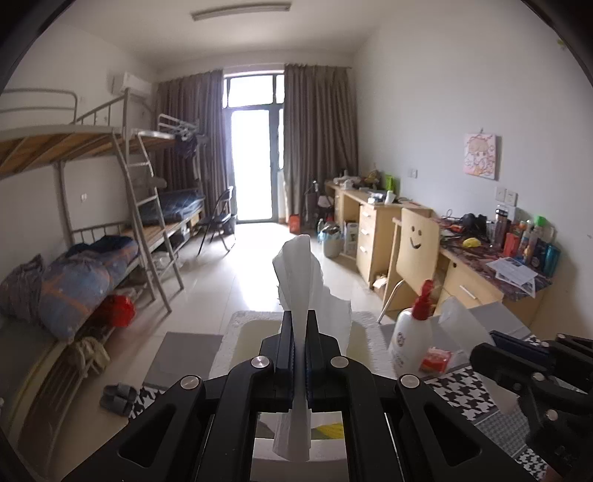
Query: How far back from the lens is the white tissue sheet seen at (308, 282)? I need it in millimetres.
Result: 116 mm
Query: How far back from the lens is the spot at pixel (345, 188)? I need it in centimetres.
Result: 253.8 cm
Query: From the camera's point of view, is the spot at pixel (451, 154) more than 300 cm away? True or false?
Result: false
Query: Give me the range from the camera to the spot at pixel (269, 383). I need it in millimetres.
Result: 70 mm
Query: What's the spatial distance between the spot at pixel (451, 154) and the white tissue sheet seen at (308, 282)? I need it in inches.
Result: 72.9 in
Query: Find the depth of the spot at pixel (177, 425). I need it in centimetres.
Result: 4.5 cm
